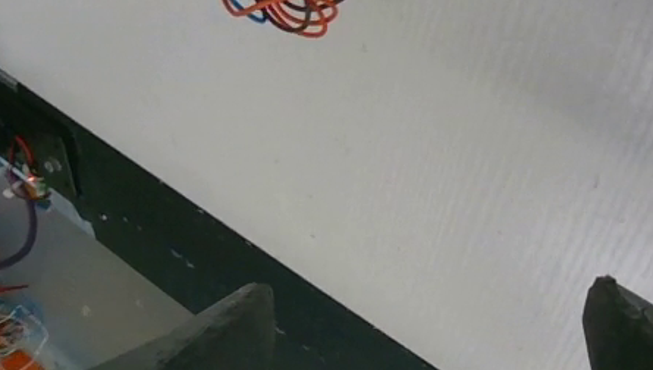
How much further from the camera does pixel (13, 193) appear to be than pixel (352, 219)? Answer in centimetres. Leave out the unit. 31.4
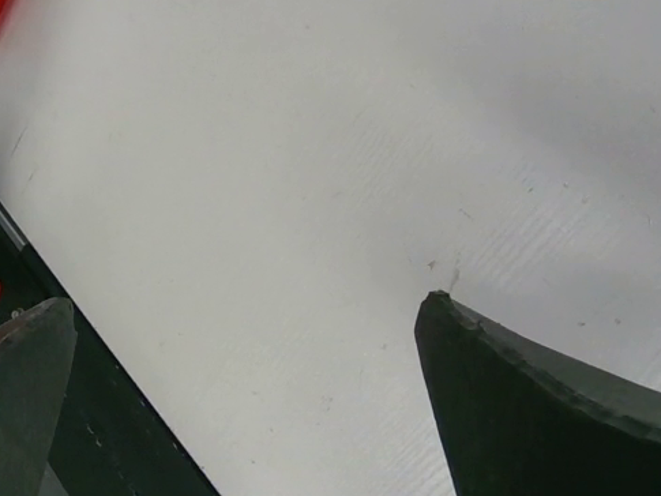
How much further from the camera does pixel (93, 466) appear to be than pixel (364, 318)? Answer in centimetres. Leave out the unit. 10.2
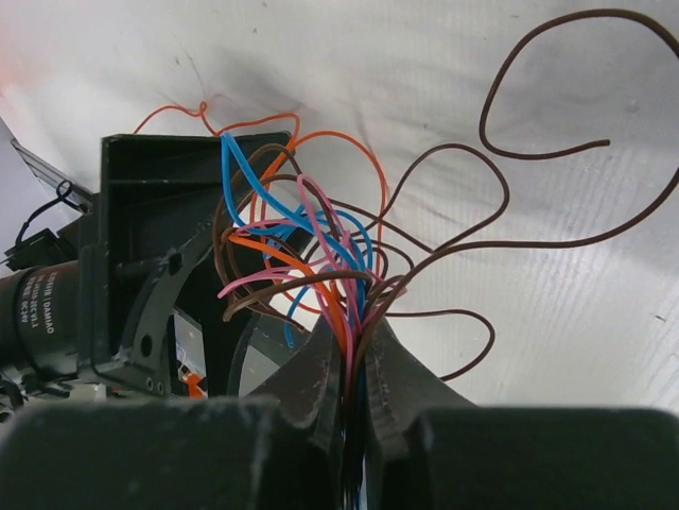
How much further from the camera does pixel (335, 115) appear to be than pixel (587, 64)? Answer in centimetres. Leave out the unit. 8.7
